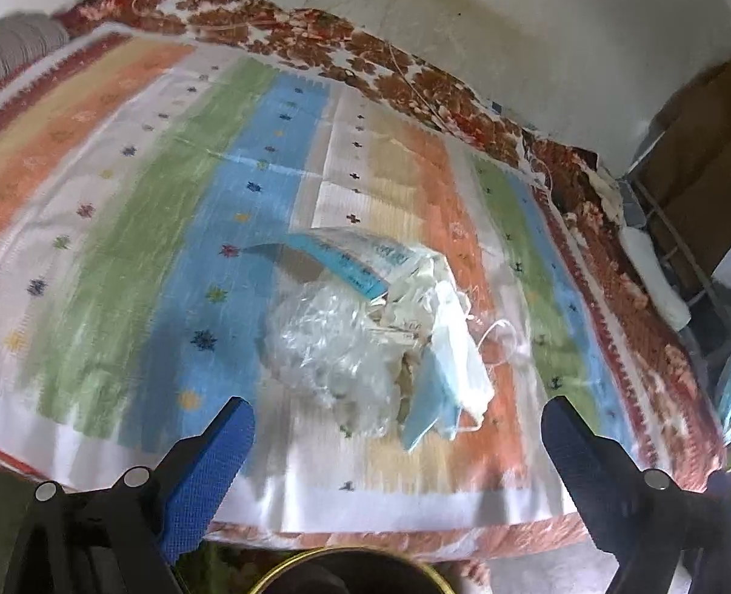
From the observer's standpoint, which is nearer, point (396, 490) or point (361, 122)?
point (396, 490)

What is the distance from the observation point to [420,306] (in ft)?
1.22

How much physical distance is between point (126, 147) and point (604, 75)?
139.9 cm

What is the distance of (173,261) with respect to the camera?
0.35 meters

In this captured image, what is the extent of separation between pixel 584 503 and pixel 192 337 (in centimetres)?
32.1

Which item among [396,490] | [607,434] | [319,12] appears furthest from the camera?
[319,12]

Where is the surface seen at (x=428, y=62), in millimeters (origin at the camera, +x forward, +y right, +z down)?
(1026, 187, -763)

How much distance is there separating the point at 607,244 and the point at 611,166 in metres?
0.50

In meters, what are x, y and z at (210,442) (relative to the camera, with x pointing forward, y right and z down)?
(0.088, -0.042, 0.038)

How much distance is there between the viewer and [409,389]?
375 millimetres

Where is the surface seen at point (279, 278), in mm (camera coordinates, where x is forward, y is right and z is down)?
(398, -93, -20)

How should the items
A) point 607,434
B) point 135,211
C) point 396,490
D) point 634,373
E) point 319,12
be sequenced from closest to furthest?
point 396,490, point 135,211, point 607,434, point 634,373, point 319,12

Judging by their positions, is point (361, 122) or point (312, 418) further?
point (361, 122)

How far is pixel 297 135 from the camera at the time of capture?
58.7cm

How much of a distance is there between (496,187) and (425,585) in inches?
32.21

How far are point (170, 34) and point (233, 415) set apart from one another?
0.99 meters

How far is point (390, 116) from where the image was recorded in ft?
2.65

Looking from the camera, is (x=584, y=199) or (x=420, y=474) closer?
(x=420, y=474)

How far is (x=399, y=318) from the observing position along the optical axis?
0.38 meters

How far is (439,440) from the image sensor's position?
355 millimetres

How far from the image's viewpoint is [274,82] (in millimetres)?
674

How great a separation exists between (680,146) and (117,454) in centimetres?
162.5

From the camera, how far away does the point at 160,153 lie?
42.5cm
